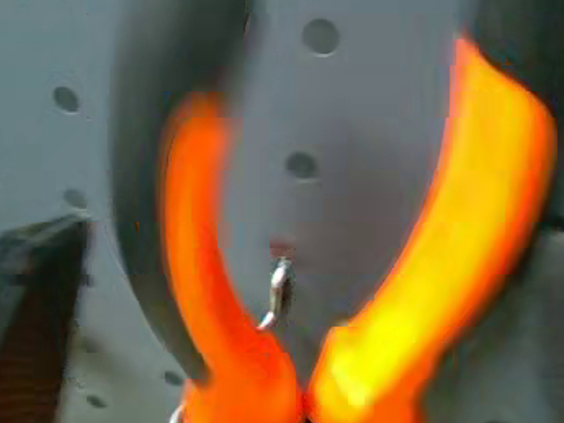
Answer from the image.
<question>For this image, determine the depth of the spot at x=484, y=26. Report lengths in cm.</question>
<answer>8.1 cm</answer>
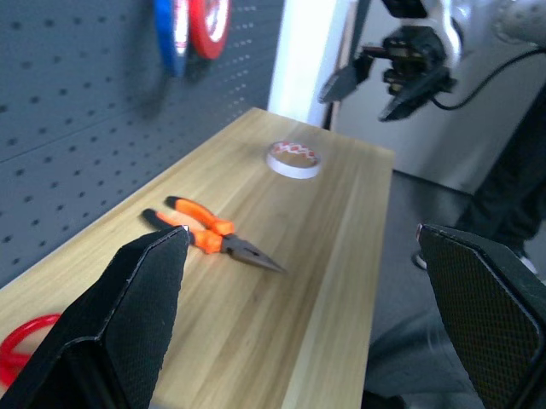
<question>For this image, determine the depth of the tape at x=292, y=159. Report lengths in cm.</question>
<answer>51.7 cm</answer>
